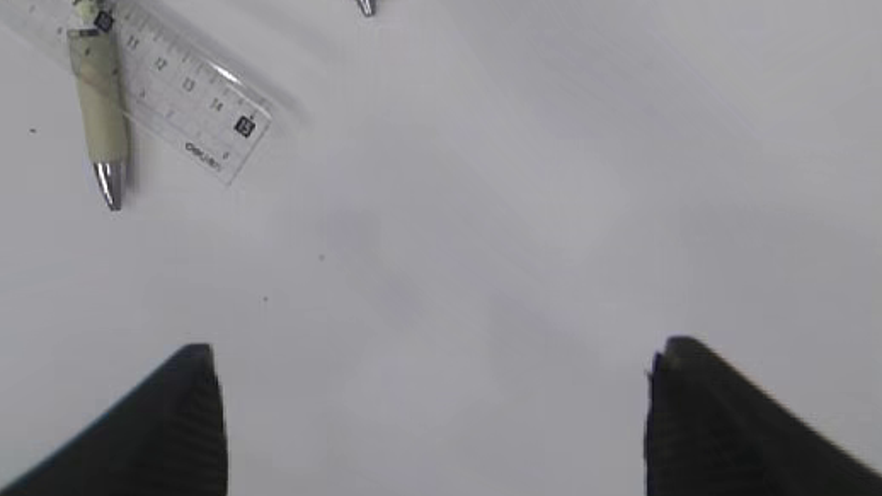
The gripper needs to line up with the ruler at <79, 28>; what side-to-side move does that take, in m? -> left 0.099 metres
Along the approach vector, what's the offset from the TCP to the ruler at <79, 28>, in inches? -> 5.6 inches
